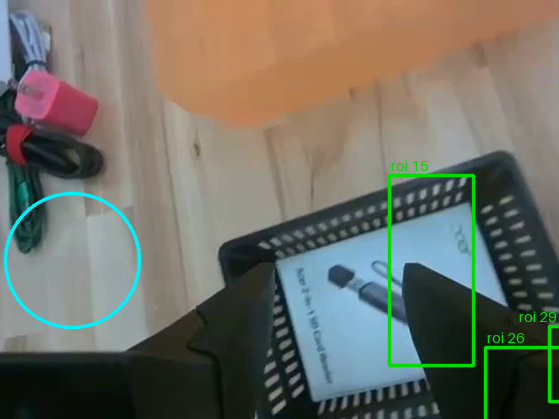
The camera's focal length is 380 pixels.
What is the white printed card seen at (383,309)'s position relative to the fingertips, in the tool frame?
3.4 centimetres to the right, 7.0 centimetres down, 8.6 centimetres forward
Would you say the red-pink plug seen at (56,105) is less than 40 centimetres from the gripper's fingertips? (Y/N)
Y
